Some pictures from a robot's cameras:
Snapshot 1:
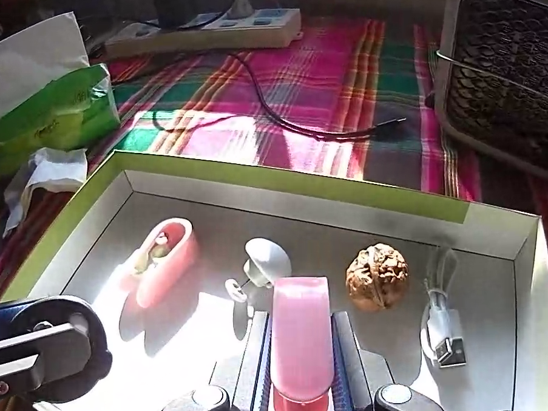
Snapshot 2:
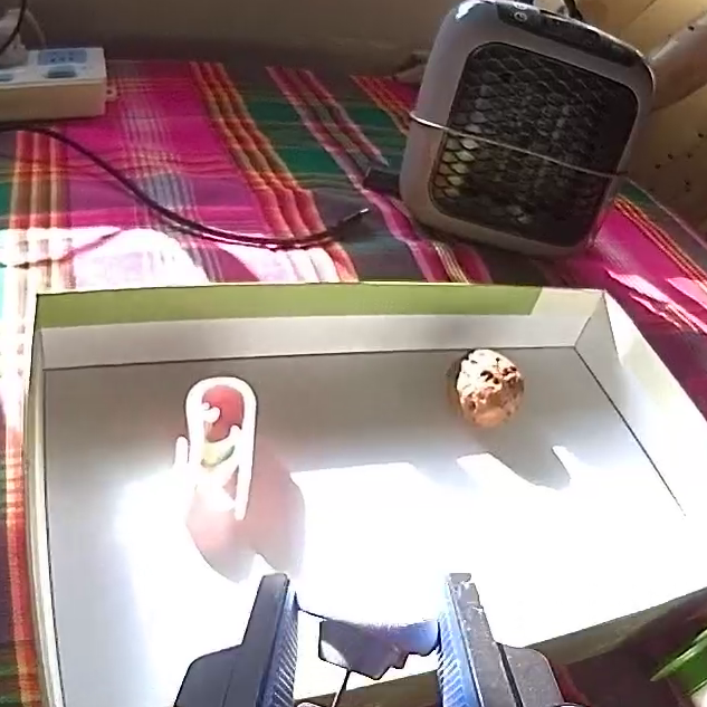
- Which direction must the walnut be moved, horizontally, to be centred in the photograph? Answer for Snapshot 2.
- left
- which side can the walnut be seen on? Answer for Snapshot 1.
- right
